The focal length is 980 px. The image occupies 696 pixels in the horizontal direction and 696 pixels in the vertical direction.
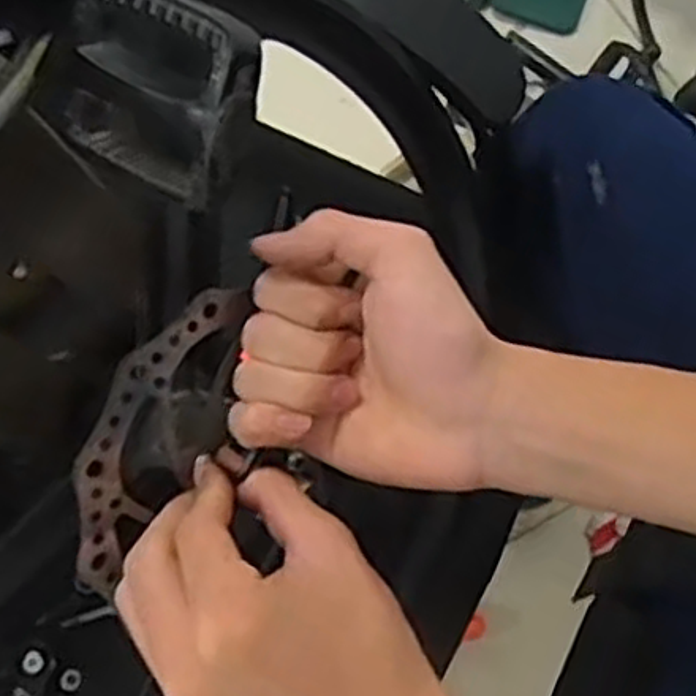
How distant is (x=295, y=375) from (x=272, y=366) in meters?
0.010

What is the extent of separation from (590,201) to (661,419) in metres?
0.232

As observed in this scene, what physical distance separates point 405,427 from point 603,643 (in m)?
0.244

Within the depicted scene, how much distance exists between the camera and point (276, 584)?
33.6cm

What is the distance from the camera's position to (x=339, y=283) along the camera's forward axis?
38.3 cm

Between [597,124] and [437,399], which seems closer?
[437,399]

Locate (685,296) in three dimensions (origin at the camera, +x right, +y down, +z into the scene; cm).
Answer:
(19.8, -3.0, 55.3)

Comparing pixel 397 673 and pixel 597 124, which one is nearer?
pixel 397 673

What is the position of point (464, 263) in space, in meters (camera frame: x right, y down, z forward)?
(0.072, -0.052, 0.590)

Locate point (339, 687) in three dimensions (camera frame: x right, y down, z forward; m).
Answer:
(-0.002, 0.111, 0.332)

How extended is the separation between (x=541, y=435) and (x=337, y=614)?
9.5cm

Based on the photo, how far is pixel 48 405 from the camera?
510 millimetres

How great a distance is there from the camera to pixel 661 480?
354 mm

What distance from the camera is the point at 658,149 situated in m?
0.548

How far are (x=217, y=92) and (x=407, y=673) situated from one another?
212mm

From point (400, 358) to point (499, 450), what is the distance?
0.050 metres

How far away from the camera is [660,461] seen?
1.152 feet

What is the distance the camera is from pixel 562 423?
35.5 cm

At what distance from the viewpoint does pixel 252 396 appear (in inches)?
14.93

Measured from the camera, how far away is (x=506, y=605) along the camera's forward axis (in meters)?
0.930
